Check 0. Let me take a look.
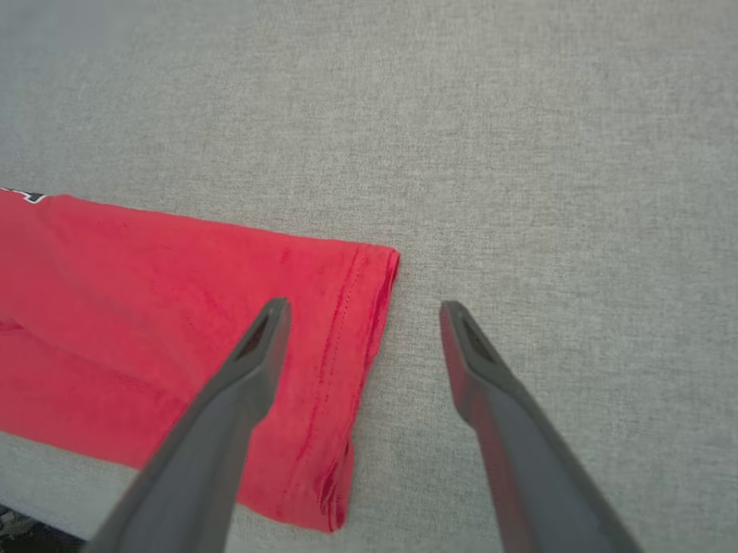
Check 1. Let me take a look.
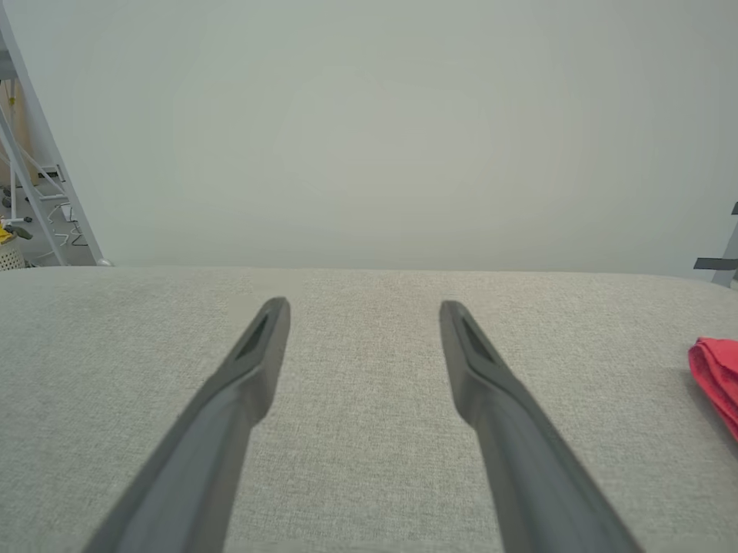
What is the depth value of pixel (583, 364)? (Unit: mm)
approx. 296 mm

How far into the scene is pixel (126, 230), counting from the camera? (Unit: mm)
approx. 758 mm

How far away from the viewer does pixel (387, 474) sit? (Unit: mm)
approx. 218 mm

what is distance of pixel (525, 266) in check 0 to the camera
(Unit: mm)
approx. 172 mm

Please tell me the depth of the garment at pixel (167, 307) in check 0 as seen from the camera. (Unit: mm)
approx. 188 mm

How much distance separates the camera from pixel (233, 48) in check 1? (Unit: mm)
approx. 544 mm

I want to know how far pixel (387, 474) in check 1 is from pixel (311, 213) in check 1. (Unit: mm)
approx. 510 mm

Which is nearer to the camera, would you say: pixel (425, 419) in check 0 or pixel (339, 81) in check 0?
pixel (425, 419) in check 0

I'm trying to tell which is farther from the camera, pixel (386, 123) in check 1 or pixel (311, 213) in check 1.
pixel (311, 213) in check 1

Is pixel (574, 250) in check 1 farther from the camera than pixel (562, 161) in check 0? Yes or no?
yes

